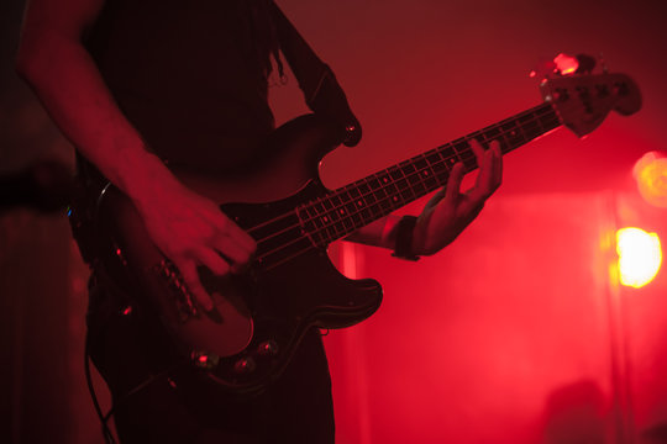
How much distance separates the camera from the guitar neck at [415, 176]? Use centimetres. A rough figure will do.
Roughly 75 centimetres from the viewpoint.
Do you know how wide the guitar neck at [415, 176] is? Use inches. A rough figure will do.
2 inches wide.
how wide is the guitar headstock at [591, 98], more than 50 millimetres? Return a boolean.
true
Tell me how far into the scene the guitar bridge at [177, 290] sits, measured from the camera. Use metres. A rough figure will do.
Looks like 0.54 metres.
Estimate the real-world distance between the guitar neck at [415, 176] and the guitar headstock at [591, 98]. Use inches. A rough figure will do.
Looks like 16 inches.
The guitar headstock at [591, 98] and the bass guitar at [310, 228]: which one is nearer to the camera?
The bass guitar.
